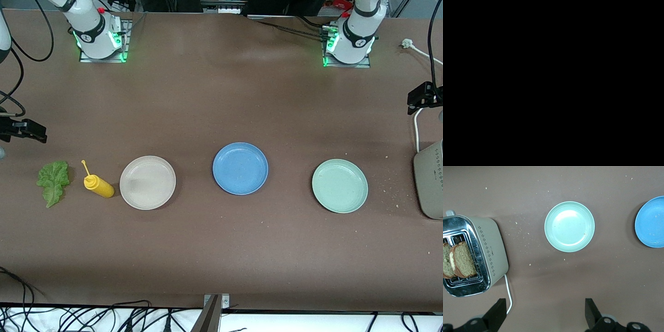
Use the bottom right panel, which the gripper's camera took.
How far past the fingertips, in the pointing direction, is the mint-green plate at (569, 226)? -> 15.5 inches
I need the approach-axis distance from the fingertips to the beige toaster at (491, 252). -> 11.3 inches
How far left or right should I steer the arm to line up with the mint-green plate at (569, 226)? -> Right by 2.8 inches
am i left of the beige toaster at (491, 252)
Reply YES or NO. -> NO
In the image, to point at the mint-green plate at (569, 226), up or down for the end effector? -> Up
